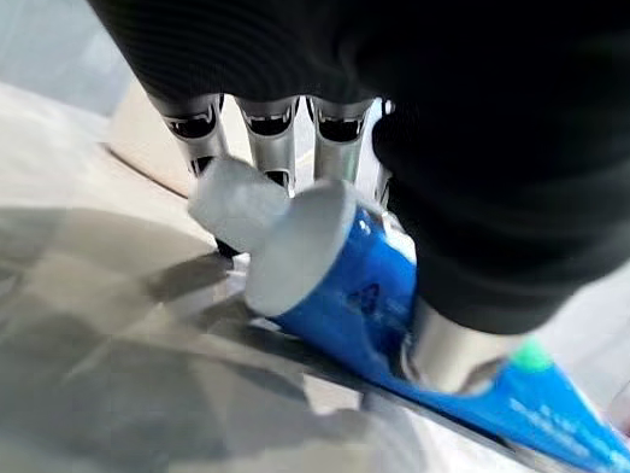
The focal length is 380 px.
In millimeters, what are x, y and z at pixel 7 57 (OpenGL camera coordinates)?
(-331, 192, -408)

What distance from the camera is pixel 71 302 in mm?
80

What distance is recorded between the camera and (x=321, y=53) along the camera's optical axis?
65 millimetres

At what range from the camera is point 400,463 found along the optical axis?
92 millimetres

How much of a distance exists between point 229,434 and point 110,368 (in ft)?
0.085

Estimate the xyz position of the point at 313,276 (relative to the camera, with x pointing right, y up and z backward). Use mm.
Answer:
(-1, -13, -116)

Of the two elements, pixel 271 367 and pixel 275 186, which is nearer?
pixel 271 367

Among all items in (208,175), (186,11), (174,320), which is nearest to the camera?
(186,11)

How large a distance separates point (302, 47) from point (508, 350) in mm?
77

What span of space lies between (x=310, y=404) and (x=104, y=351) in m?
0.051

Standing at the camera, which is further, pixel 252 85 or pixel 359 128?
pixel 359 128

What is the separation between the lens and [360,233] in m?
0.116

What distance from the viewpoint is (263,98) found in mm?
83

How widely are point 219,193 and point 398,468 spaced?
0.303 feet

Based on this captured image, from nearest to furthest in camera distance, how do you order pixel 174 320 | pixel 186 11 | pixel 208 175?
1. pixel 186 11
2. pixel 174 320
3. pixel 208 175

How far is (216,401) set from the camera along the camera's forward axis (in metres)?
0.076

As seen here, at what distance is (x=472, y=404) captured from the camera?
5.30 inches

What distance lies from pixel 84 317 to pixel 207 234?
0.109 meters

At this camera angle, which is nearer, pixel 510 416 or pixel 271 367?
pixel 271 367

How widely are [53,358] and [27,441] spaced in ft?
0.057

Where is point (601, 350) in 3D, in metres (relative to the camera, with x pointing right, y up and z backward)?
(0.531, -0.212, -0.686)

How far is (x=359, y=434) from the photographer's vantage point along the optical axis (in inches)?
3.73

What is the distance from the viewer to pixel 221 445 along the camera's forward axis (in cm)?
6.5
